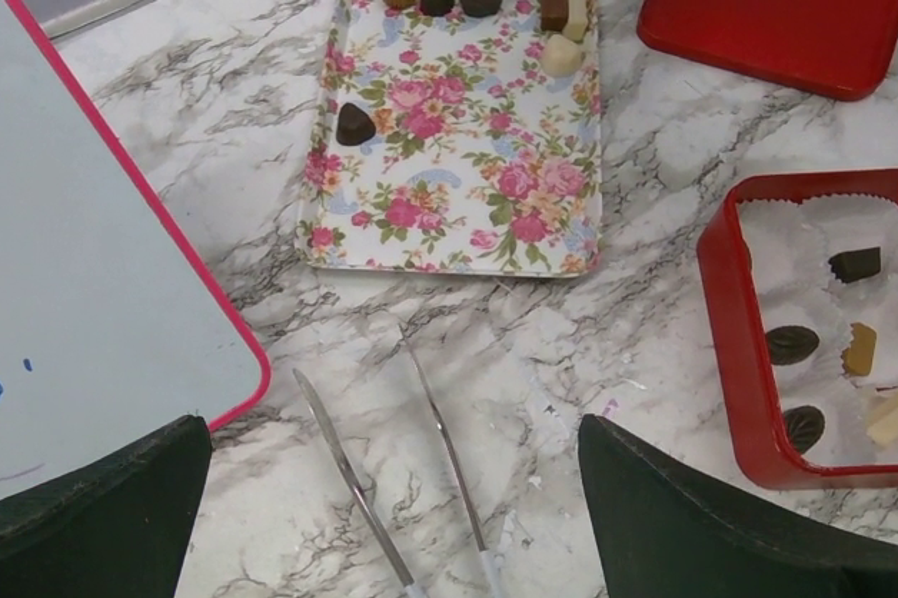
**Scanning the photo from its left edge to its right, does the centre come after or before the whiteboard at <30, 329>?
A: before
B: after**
B: after

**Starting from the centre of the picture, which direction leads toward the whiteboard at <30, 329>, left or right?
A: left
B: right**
A: left

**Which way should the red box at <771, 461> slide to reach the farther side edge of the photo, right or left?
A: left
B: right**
A: left

